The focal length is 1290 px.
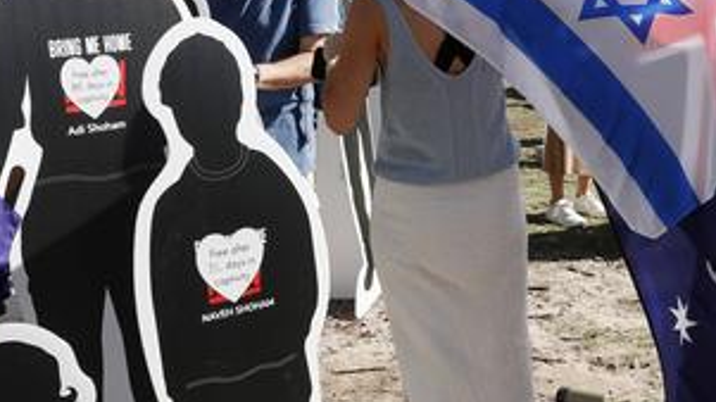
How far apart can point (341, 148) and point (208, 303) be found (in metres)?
3.15

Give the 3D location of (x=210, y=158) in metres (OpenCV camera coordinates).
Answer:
(-0.34, -0.10, 3.05)

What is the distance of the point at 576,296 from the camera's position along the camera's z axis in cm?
636

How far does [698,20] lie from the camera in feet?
10.3

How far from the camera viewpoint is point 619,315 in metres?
6.08

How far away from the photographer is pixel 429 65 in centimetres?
339

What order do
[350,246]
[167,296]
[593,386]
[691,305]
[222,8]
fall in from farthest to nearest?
1. [350,246]
2. [593,386]
3. [222,8]
4. [691,305]
5. [167,296]

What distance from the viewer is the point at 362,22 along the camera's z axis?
3380mm

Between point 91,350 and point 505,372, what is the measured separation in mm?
1161

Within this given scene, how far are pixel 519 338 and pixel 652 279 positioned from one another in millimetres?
434

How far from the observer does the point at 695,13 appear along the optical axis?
315cm

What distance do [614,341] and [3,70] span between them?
3133mm

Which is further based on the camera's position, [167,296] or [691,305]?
[691,305]

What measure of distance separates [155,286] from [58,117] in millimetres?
864

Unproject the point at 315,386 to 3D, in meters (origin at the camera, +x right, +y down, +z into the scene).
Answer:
(-0.10, 0.46, 3.25)

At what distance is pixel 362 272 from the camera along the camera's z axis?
6.25m

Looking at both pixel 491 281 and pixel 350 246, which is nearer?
pixel 491 281

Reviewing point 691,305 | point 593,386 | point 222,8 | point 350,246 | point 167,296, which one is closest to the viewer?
point 167,296

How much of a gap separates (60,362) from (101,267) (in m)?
1.10

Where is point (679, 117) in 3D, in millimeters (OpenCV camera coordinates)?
(802, -207, 3159)

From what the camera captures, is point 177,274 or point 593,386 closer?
point 177,274

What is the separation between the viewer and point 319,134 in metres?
6.40

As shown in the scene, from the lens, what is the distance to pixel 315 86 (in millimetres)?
4760
